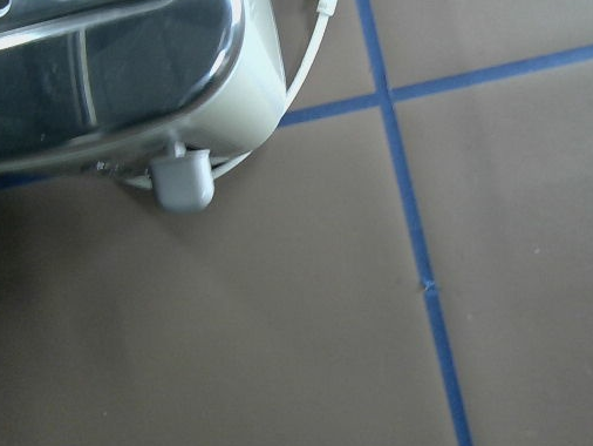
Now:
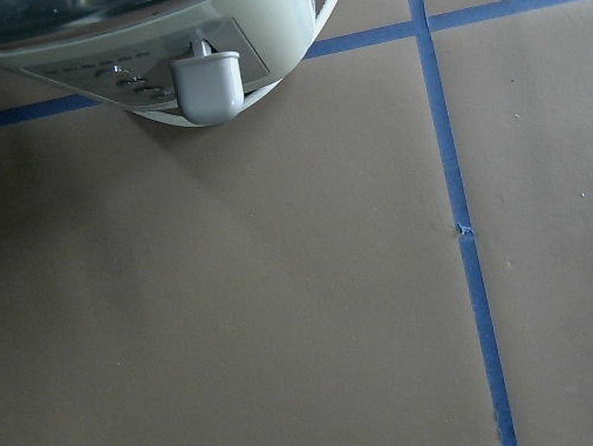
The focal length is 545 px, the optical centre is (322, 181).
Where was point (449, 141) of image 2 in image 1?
[412, 203]
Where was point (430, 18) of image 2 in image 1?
[392, 90]
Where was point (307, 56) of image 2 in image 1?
[279, 126]
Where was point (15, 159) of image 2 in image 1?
[9, 222]
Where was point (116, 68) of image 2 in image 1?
[100, 163]
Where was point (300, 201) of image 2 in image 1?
[275, 259]
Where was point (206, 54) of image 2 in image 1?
[179, 154]
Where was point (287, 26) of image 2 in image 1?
[256, 115]
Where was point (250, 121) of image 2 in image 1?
[226, 186]
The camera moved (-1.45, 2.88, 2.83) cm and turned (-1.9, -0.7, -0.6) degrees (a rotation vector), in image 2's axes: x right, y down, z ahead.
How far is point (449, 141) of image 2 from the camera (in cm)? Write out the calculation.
In image 1: (412, 203)
Lens distortion: small
Corrected for the turn = (412, 203) rotated by (1.9, 0.7, 0.6) degrees = (419, 186)
Shift in y = 186 - 141 = 45 px
Pixels from centre = 186 - 181 = 5 px
Depth = (focal length * move down - pixels from centre * move ahead) / shift = (545 * 2.88 - 5 * 2.83) / 45 = (1569.6 - 14.15) / 45 = 1555.45 / 45 = 34.6 cm
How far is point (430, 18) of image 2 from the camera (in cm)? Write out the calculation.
In image 1: (392, 90)
Lens distortion: small
Corrected for the turn = (392, 90) rotated by (1.9, 0.7, 0.6) degrees = (400, 72)
Shift in y = 72 - 18 = 54 px
Pixels from centre = 72 - 181 = -109 px
Depth = (focal length * move down - pixels from centre * move ahead) / shift = (545 * 2.88 - (-109) * 2.83) / 54 = (1569.6 - (-308.47)) / 54 = 1878.07 / 54 = 34.8 cm
